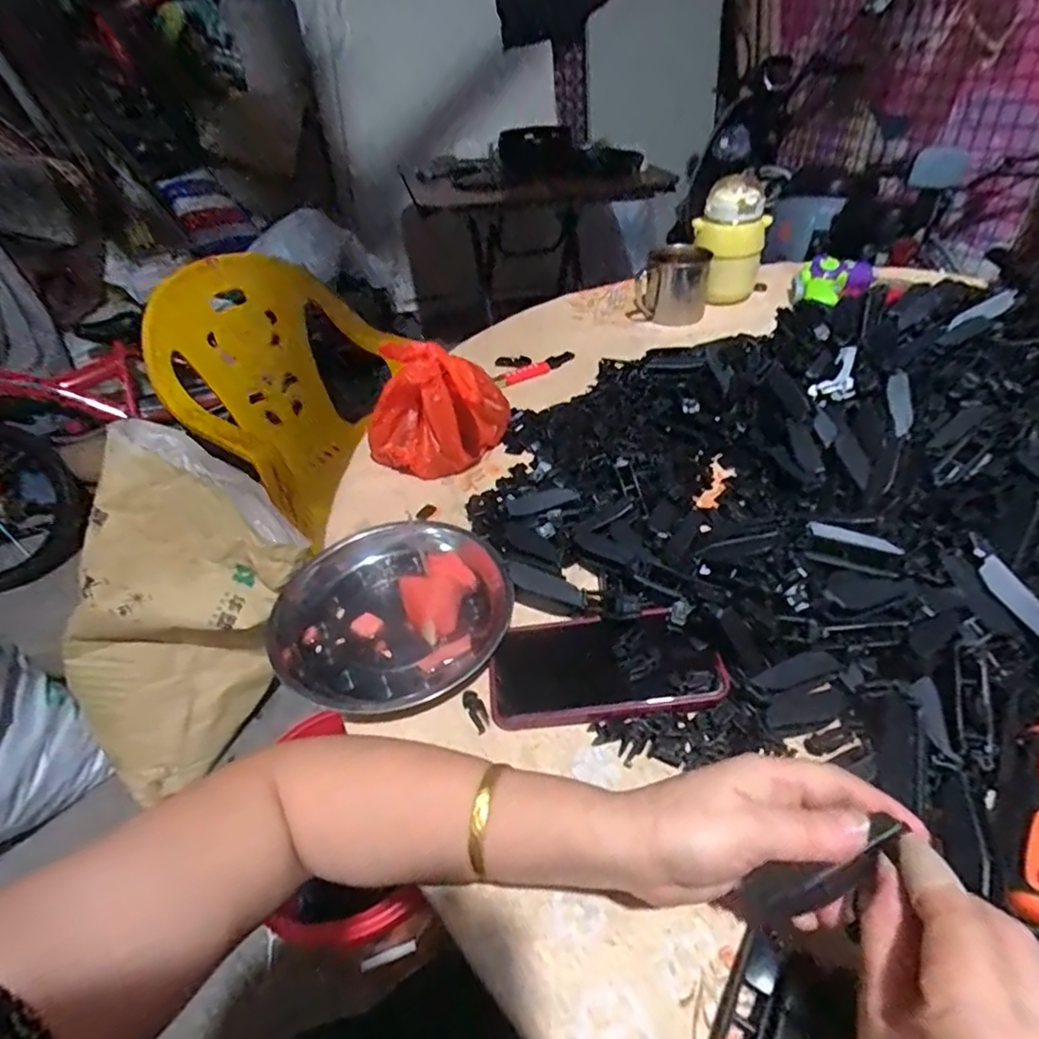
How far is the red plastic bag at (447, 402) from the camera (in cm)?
61.2
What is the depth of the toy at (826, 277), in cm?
89.3
